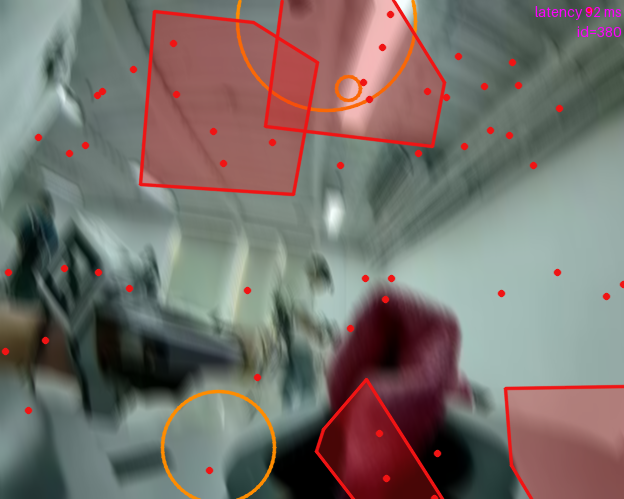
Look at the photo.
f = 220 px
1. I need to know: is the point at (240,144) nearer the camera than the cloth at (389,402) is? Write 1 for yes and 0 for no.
0
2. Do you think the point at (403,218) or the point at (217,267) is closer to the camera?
the point at (403,218)
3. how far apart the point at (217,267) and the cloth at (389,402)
Just about 5.34 m.
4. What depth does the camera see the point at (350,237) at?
Maybe 4.89 m.
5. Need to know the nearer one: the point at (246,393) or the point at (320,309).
It looks like the point at (246,393) is nearer.
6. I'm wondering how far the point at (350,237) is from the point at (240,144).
About 3.00 m.
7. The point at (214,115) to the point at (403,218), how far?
Estimated: 2.59 m.
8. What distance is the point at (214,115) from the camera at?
I'd estimate 2.23 m.
